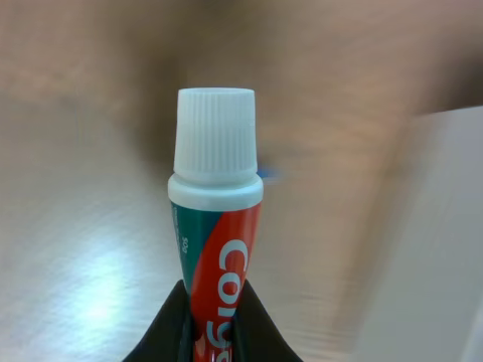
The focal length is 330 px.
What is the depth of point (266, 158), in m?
0.21
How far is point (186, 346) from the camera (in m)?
0.07
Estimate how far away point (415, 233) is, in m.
0.24
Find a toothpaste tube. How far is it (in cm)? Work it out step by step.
Position in the image: (215, 185)
Edge pixels: (174, 225), (257, 225)
Size in the image = 257 - 174 = 83 px
Physical size ~ 1.6 cm
Depth = focal length * physical size / size in the image = 330 * 1.6 / 83 = 6.4 cm
